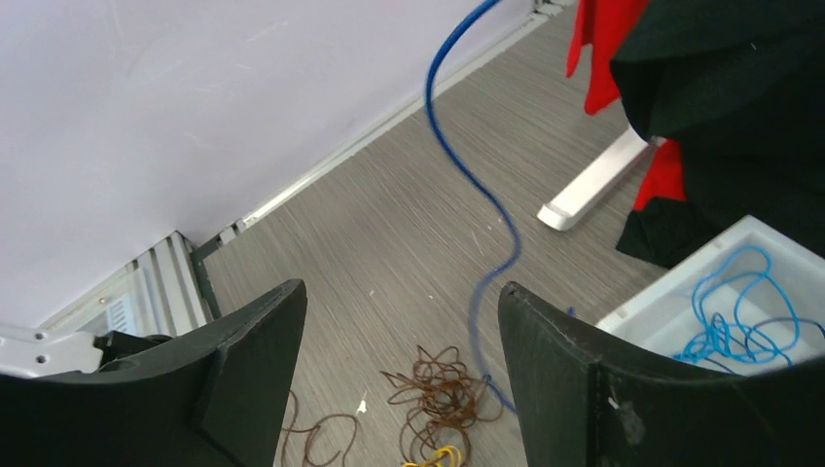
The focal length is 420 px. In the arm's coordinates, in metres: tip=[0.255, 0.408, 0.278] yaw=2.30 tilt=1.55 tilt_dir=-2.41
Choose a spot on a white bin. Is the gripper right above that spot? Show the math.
White bin: at (654, 321)
Spot straight below the gripper: (496, 451)
Gap right in the picture ~ 0.140 m
Gap up in the picture ~ 0.075 m
Picture right, in the arm's axes = (cos(yaw), sin(yaw)) = (cos(2.30), sin(2.30)) = (-0.666, 0.746)
Picture up, in the arm's axes = (-sin(yaw), cos(yaw)) = (-0.746, -0.666)
Move = gap right * picture right + gap up * picture up = 0.140 * (-0.666, 0.746) + 0.075 * (-0.746, -0.666) = (-0.149, 0.054) m
New position = tip + move = (0.255, 0.408) + (-0.149, 0.054) = (0.106, 0.462) m
Length of the move = sqrt((-0.149)**2 + 0.054**2) = 0.158 m
Lined up (within 0.02 m)? 0.158 >= 0.02, so no
